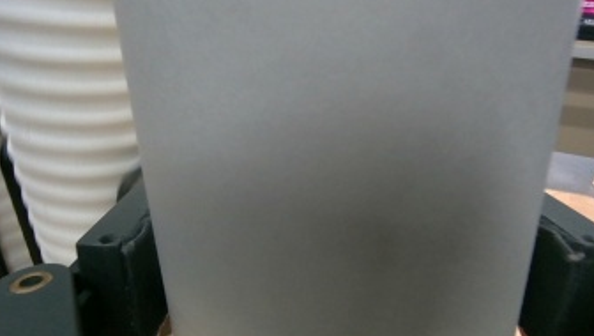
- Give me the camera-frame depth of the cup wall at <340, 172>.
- 4.5 cm
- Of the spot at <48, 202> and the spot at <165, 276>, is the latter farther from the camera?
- no
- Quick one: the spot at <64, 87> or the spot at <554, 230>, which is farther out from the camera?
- the spot at <64, 87>
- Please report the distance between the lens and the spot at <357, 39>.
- 4.0 cm
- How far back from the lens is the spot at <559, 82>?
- 4.7 cm
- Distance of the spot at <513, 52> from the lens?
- 4.2 cm
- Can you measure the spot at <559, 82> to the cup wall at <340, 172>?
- 3.0 cm
